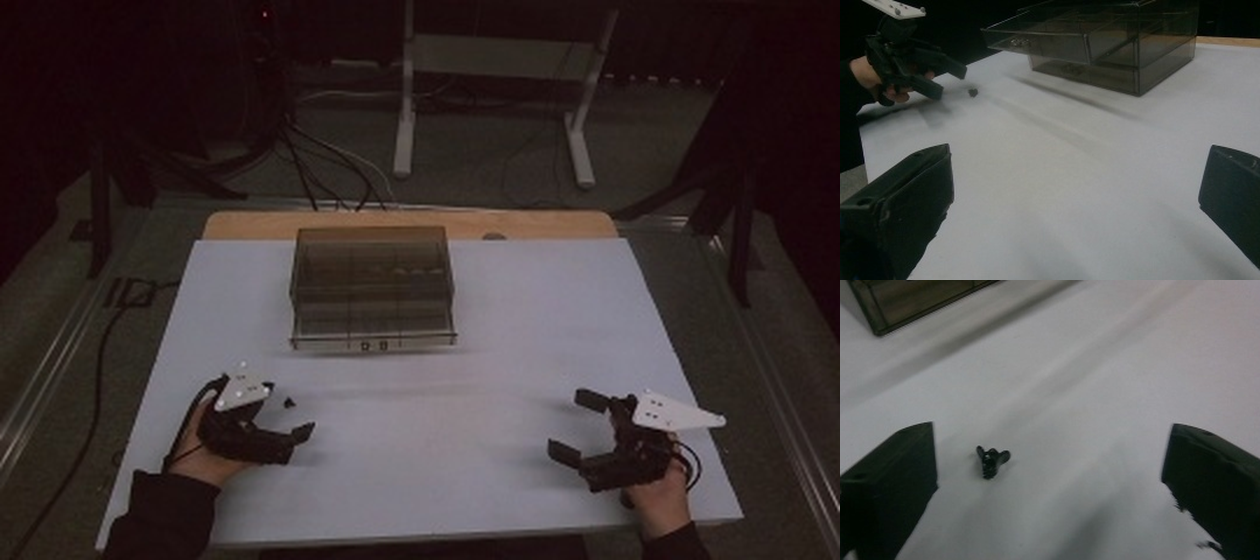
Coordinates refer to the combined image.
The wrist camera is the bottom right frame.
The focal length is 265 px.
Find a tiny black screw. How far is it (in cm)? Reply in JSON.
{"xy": [991, 459], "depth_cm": 12.4}
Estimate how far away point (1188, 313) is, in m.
0.209
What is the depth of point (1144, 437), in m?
0.145
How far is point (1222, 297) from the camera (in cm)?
22.4
